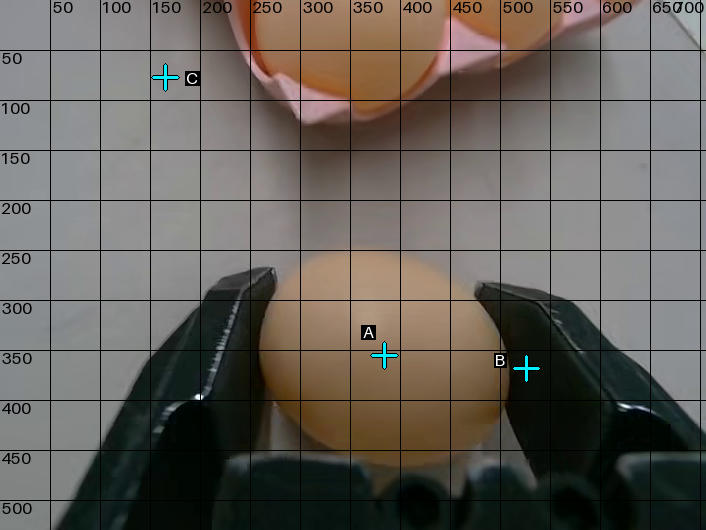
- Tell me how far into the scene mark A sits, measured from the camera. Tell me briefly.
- Looks like 7.0 centimetres.
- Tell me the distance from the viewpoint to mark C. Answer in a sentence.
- Mark C sits about 11.4 centimetres away.
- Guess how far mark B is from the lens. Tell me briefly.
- Roughly 7.8 centimetres from the viewpoint.
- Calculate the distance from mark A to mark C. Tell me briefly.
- About 9.4 centimetres.
